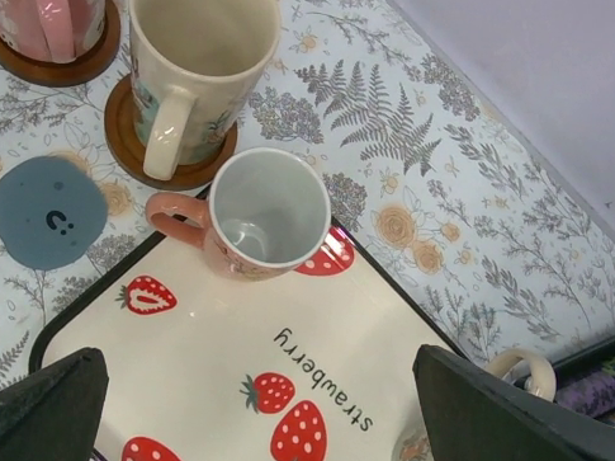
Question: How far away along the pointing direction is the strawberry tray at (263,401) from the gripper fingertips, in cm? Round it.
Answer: 13 cm

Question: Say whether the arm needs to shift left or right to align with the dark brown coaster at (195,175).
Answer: left

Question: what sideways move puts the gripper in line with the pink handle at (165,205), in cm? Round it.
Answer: 6 cm left

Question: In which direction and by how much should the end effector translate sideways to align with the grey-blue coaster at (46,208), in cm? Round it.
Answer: 16 cm left

